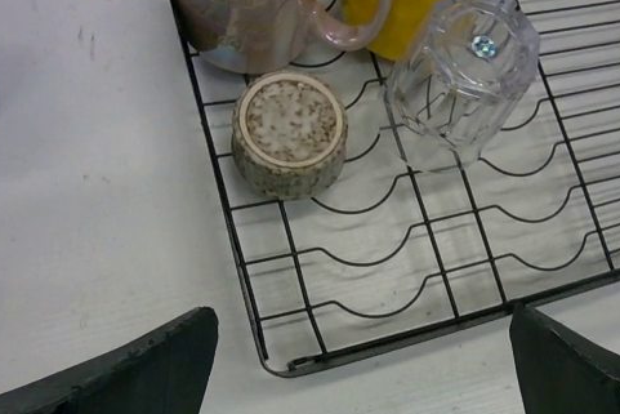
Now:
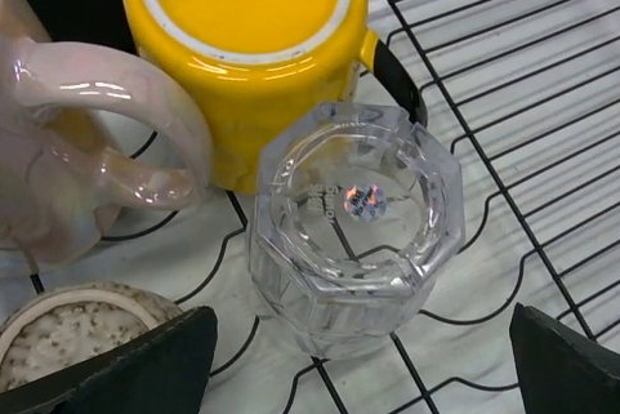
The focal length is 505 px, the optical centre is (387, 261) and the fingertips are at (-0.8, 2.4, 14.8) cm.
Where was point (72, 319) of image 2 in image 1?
[289, 90]
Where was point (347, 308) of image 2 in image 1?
[463, 102]
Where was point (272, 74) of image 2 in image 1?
out of view
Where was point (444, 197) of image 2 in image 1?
[526, 57]
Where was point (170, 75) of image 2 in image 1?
out of view
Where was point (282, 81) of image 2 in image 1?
out of view
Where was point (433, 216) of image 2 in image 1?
[518, 66]
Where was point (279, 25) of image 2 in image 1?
out of view
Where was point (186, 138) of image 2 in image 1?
out of view
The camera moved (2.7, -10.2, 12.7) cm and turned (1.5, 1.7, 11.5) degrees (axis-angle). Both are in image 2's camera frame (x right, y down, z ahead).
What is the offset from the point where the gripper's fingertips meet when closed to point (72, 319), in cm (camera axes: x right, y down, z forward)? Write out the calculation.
Same point in image 1: (289, 90)
Lens distortion: small
Without the rotation = (289, 90) rotated by (-1.5, -1.7, -11.5) degrees = (243, 128)
Disparity in y = 128 − 319 = -191 px
Pixels from centre = 128 − 261 = -133 px
Depth = (focal length × move down − pixels from centre × move ahead) ÷ disparity = (505 × (-10.2) − (-133) × 12.7) ÷ (-191) = (-5151 − (-1689.1)) ÷ (-191) = -3461.9 ÷ (-191) = 18.1 cm
Right of the camera = (x − centre x) × depth ÷ focal length = (72 − 387) × 18.1 ÷ 505 = -11.3 cm
Down from the camera = (y − centre y) × depth ÷ focal length = (319 − 261) × 18.1 ÷ 505 = 2.1 cm
From the fingertips = (right, down, depth) − fingertips = (-11.3, 2.1, 18.1) − (-0.8, 2.4, 14.8) = (-10.5, -0.3, 3.3) cm
Would the fingertips close on that exact spot? no
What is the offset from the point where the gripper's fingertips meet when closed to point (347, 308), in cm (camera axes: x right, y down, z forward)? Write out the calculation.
Same point in image 1: (463, 102)
Lens distortion: small
Without the rotation = (463, 102) rotated by (-1.5, -1.7, -11.5) degrees = (416, 107)
Disparity in y = 107 − 308 = -201 px
Pixels from centre = 107 − 261 = -154 px
Depth = (focal length × move down − pixels from centre × move ahead) ÷ disparity = (505 × (-10.2) − (-154) × 12.7) ÷ (-201) = (-5151 − (-1955.8)) ÷ (-201) = -3195.2 ÷ (-201) = 15.9 cm
Right of the camera = (x − centre x) × depth ÷ focal length = (347 − 387) × 15.9 ÷ 505 = -1.3 cm
Down from the camera = (y − centre y) × depth ÷ focal length = (308 − 261) × 15.9 ÷ 505 = 1.5 cm
From the fingertips = (right, down, depth) − fingertips = (-1.3, 1.5, 15.9) − (-0.8, 2.4, 14.8) = (-0.5, -0.9, 1.1) cm
Would the fingertips close on that exact spot? maybe
